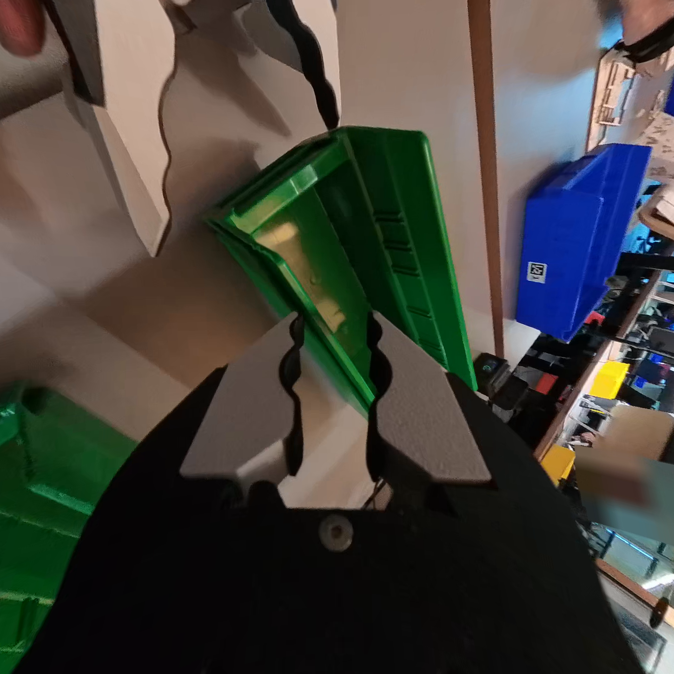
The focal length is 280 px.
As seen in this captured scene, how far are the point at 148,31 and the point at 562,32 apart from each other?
0.56m

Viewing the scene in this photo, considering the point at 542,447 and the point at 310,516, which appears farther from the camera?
the point at 542,447

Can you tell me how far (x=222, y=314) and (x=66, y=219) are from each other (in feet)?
0.36

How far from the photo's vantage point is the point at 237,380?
0.291ft

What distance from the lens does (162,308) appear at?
0.21m

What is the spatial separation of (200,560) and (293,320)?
0.281ft

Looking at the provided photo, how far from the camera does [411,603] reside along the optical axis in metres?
0.04

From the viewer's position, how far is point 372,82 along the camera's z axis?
252mm

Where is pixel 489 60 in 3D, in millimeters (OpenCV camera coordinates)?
(173, -314, 322)

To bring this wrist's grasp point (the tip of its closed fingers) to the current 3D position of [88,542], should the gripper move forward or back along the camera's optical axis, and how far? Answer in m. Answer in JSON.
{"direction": "back", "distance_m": 0.101}

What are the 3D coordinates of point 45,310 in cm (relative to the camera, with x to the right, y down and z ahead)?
(-17.8, -1.6, 17.3)

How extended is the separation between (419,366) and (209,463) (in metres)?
0.07

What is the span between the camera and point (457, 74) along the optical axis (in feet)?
1.00

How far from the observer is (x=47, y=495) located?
4.62 inches

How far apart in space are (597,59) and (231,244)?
703 millimetres

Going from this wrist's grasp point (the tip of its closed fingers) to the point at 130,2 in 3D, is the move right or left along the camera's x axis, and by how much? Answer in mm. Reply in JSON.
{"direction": "left", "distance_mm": 66}

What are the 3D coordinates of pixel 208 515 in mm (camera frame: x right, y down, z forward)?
(-25, 35, 56)

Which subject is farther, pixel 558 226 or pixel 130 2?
pixel 558 226

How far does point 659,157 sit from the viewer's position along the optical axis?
621 millimetres

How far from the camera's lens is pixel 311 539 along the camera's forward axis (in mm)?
49

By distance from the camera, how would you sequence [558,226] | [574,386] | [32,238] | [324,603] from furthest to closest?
[574,386], [558,226], [32,238], [324,603]

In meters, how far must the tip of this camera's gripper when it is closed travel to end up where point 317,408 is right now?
0.22

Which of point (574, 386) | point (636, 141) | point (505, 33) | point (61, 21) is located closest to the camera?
point (61, 21)

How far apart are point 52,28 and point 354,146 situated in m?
0.16

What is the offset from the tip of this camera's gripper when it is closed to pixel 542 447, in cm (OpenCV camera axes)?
(108.1, 59.4, 133.8)

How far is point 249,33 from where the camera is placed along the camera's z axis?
17.3cm

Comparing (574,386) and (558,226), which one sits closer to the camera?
(558,226)
